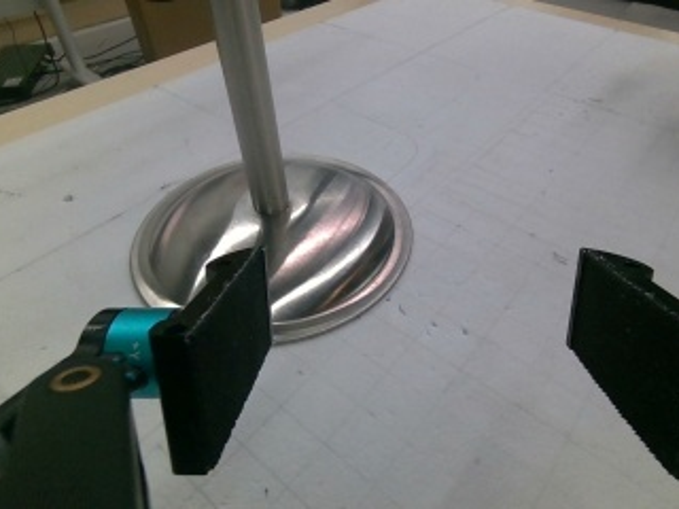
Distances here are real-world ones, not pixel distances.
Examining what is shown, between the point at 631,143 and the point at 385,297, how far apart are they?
240 millimetres

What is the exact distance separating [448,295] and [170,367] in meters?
0.171

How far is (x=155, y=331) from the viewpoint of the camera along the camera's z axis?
0.237ft

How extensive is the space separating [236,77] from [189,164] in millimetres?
130

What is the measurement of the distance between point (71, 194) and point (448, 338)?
0.239 m

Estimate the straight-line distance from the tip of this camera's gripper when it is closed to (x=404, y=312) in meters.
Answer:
0.107

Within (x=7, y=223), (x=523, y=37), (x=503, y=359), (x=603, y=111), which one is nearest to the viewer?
(x=503, y=359)

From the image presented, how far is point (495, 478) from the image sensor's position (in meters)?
0.160

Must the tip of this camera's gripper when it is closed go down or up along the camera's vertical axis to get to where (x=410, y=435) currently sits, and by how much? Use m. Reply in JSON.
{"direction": "down", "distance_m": 0.063}

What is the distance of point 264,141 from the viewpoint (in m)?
0.212

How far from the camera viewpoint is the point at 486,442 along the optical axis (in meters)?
0.170

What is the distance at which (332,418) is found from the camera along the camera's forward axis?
17.9 centimetres

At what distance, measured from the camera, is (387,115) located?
1.160 feet

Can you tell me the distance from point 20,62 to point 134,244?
6.842 ft

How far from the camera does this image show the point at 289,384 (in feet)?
0.626

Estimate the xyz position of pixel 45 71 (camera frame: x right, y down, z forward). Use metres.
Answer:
(-1.133, -0.711, 1.851)

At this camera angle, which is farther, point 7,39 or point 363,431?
point 7,39

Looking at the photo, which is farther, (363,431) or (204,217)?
(204,217)

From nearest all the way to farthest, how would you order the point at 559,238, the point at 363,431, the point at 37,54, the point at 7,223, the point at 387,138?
the point at 363,431 → the point at 559,238 → the point at 7,223 → the point at 387,138 → the point at 37,54

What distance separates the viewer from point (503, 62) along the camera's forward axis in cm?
42.4

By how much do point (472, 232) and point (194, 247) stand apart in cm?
15.0

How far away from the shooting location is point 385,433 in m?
0.174

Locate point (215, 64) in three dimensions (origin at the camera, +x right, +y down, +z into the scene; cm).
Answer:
(-11.2, -17.3, 42.6)

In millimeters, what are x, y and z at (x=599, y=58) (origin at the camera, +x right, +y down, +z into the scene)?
(255, -193, 430)

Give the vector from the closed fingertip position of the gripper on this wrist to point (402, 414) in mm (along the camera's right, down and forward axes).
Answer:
(6, 57, 68)

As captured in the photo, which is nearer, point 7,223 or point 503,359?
point 503,359

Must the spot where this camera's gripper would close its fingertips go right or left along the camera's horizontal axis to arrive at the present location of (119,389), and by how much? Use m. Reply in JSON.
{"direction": "left", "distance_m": 0.049}
